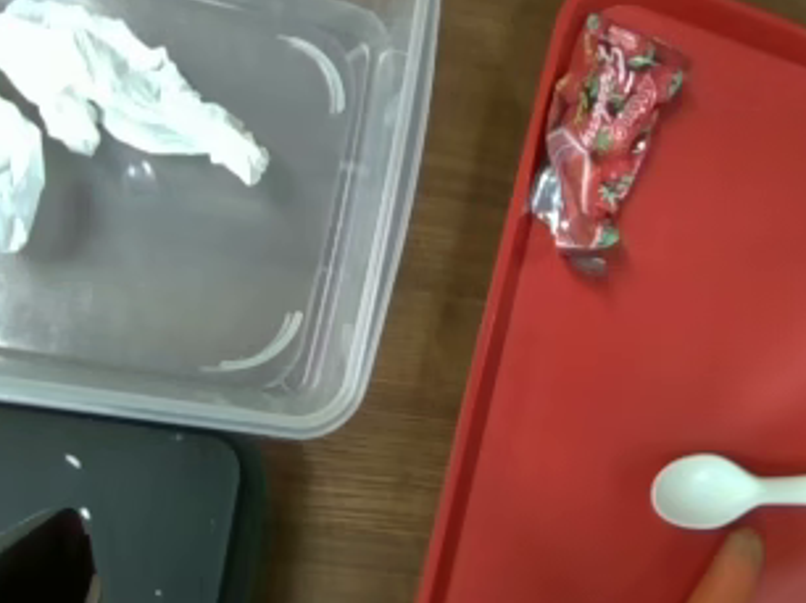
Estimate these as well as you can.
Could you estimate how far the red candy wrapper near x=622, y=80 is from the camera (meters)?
Looks like 0.403 m.
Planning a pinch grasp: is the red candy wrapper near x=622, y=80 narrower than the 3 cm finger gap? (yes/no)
no
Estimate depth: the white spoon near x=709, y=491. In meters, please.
0.386 m.
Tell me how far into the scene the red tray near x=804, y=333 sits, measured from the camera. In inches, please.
That's 16.9 in.
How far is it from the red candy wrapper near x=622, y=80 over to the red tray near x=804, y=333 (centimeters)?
They're about 15.6 cm apart.
